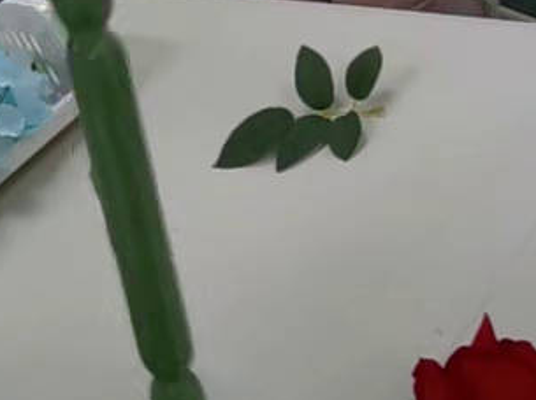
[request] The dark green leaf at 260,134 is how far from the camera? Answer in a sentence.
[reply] The estimated depth of the dark green leaf at 260,134 from the camera is 21.6 inches.
